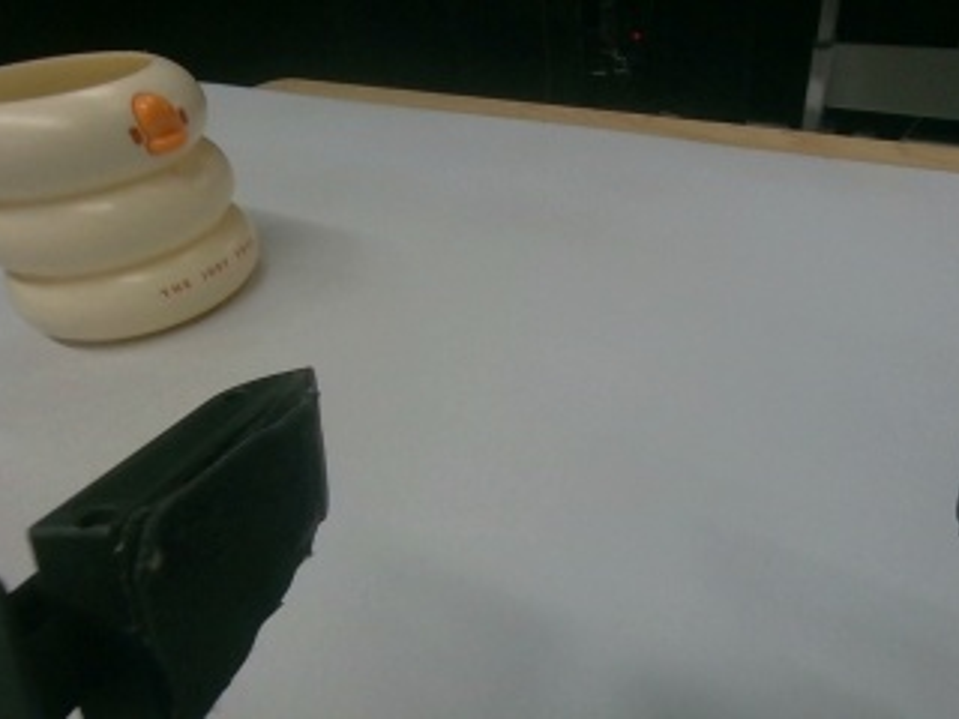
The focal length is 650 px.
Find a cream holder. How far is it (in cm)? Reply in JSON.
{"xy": [82, 169], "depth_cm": 23.5}
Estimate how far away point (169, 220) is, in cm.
26.1
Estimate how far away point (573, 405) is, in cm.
23.3
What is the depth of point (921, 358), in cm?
24.3
